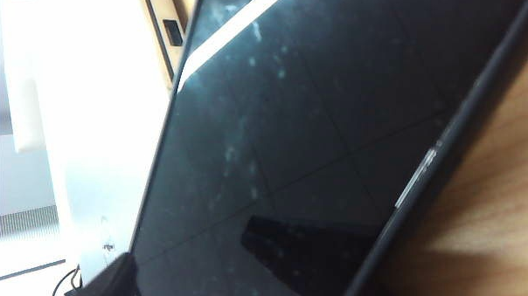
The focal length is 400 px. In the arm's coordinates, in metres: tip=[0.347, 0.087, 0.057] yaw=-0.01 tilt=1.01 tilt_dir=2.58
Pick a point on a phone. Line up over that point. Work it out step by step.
Phone: pixel (356, 41)
Spot straight below the gripper: (271, 260)
Gap right in the picture ≈ 0.021 m
Gap up in the picture ≈ 0.053 m
Picture right, in the arm's axes = (cos(yaw), sin(yaw)) = (cos(-0.01), sin(-0.01)) = (1.000, -0.010)
Picture up, in the arm's axes = (-sin(yaw), cos(yaw)) = (0.010, 1.000)
Move = gap right · picture right + gap up · picture up = 0.021 · (1.000, -0.010) + 0.053 · (0.010, 1.000) = (0.022, 0.053) m
Target = tip + move = (0.347, 0.087) + (0.022, 0.053) = (0.369, 0.140) m
Length of the move = √(0.022² + 0.053²) = 0.057 m
Lined up to begin with (within 0.02 m)? 0.057 ≥ 0.02, so no
